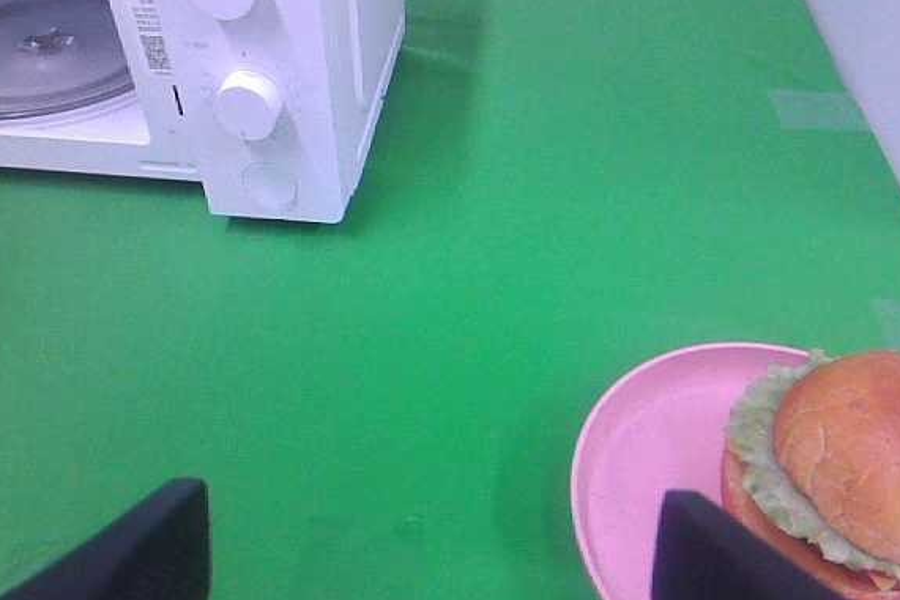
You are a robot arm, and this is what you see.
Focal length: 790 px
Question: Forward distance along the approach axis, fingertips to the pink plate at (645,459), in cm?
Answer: 26.5 cm

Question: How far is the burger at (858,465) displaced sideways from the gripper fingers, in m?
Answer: right by 0.176 m

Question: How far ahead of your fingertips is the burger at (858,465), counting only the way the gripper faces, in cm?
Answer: 18.3 cm

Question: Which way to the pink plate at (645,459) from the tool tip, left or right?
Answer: right

